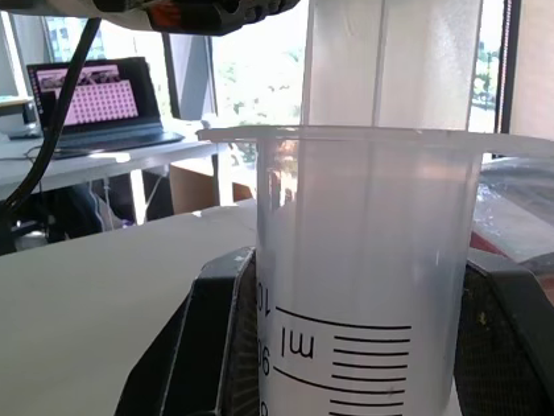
Prompt: The upright syringe at <355, 367> is how far from the camera? Measure in centimeters.
Response: ~8.0 cm

Prompt: For the spot at <540, 239> and the spot at <457, 53>, how much farther from the camera is the first? Measure in centimeters.
Response: ~29.9 cm

Prompt: Tell me how far into the scene the spot at <326, 227> sits, measured from the camera. Measure in centimeters.
Response: ~7.7 cm

Prompt: Which is further off, the spot at <540, 260> or the spot at <396, 79>?
Response: the spot at <540, 260>

Prompt: Could you estimate how far the spot at <219, 370> is from the camera? Measure in centimeters.
Response: ~6.4 cm

Prompt: Would you say the spot at <402, 19> sits under 4.5 cm away from the camera? (yes/no)
Response: no

Prompt: Could you work out the distance between the spot at <540, 260> and the upright syringe at <355, 367>? Measure in centimeters.
Response: ~33.4 cm

